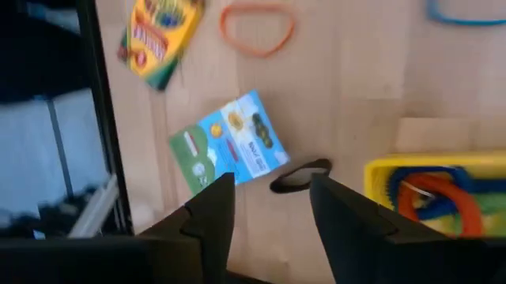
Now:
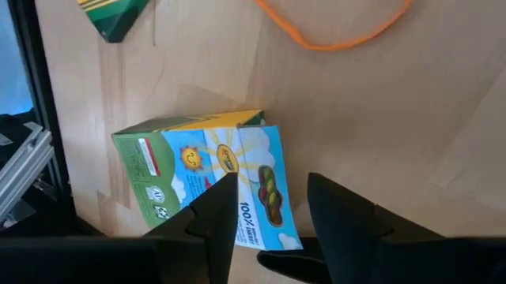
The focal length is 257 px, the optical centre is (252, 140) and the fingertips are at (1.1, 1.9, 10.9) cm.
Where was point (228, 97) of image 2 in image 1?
[229, 95]
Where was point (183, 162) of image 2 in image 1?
[212, 135]
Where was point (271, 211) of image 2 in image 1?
[265, 141]
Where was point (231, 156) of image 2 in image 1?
[236, 117]
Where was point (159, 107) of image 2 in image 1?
[191, 121]
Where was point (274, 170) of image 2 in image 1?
[259, 113]
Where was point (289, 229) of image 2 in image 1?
[278, 147]
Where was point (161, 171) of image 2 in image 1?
[200, 149]
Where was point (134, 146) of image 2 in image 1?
[182, 140]
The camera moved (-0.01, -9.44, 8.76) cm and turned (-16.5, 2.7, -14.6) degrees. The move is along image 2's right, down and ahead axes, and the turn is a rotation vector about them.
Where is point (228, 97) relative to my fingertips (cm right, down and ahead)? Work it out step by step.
In image 1: (229, 95)
Lens distortion: small
Corrected for the turn = (229, 95) rotated by (16.5, -2.7, 14.6) degrees = (237, 6)
Shift in y = 6 - 97 = -91 px
Pixels from centre = 6 - 140 = -134 px
Depth = (focal length · move down - pixels from centre · move ahead) / shift = (257 · (-9.44) - (-134) · 8.76) / (-91) = (-2426.08 - (-1173.84)) / (-91) = -1252.24 / (-91) = 13.8 cm
Right of the camera = (x - centre x) · depth / focal length = (228 - 252) · 13.8 / 257 = -1.3 cm
Down from the camera = (y - centre y) · depth / focal length = (97 - 140) · 13.8 / 257 = -2.3 cm
Offset = (right, down, depth) - fingertips = (-1.3, -2.3, 13.8) - (1.1, 1.9, 10.9) = (-2.4, -4.2, 2.9) cm
Between the fingers? no
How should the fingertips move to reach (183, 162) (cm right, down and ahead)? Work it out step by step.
In image 1: (212, 135)
Lens distortion: small
Corrected for the turn = (212, 135) rotated by (16.5, -2.7, 14.6) degrees = (210, 46)
Shift in y = 46 - 162 = -116 px
Pixels from centre = 46 - 140 = -94 px
Depth = (focal length · move down - pixels from centre · move ahead) / shift = (257 · (-9.44) - (-94) · 8.76) / (-116) = (-2426.08 - (-823.44)) / (-116) = -1602.64 / (-116) = 13.8 cm
Right of the camera = (x - centre x) · depth / focal length = (183 - 252) · 13.8 / 257 = -3.7 cm
Down from the camera = (y - centre y) · depth / focal length = (162 - 140) · 13.8 / 257 = 1.2 cm
Offset = (right, down, depth) - fingertips = (-3.7, 1.2, 13.8) - (1.1, 1.9, 10.9) = (-4.8, -0.7, 2.9) cm
Between the fingers? no
